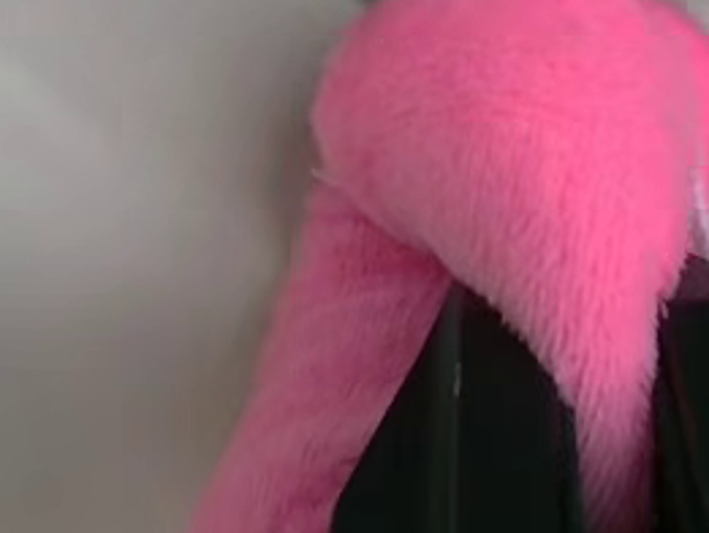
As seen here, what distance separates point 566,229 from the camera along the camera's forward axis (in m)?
0.072

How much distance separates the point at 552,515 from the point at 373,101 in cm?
3.8

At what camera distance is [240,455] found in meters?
0.098

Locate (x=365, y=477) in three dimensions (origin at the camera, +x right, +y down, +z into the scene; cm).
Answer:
(0.1, 1.3, 6.8)

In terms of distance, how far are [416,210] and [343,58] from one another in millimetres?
20

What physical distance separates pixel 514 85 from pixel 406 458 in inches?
1.13

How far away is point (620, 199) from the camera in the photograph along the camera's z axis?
7.4cm

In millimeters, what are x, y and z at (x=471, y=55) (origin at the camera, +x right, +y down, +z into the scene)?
(9, -16, 81)

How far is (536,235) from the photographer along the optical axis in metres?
0.072

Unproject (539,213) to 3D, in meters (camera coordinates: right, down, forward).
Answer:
(0.013, -0.004, 0.073)

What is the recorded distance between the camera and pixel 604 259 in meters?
0.071

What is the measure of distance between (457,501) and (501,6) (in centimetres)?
4.1

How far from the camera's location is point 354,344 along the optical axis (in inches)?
3.67

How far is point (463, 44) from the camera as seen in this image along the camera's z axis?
3.24 inches

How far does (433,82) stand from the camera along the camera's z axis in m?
0.081

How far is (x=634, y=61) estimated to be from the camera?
82 mm
